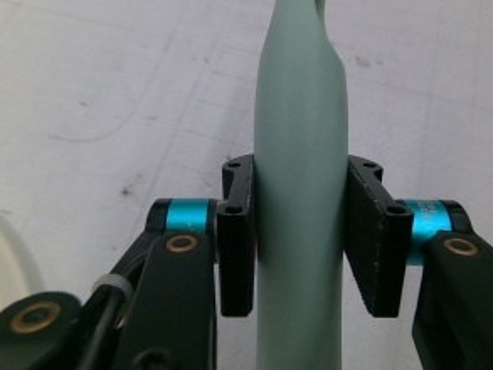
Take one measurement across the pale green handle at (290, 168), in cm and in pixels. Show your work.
Actual size ≈ 2.0 cm
Endpoints: (256, 168), (345, 168)
Size in pixels = 345 − 256 = 89 px
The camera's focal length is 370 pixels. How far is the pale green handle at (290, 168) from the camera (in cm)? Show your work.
Distance from the camera = focal length × actual size / size in pixels = 370 × 2.0 / 89 = 8.3 cm
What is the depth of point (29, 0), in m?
0.225
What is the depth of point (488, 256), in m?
0.065
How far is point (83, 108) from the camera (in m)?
0.196
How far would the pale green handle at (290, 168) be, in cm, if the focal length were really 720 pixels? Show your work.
Distance from the camera = focal length × actual size / size in pixels = 720 × 2.0 / 89 = 16.2 cm
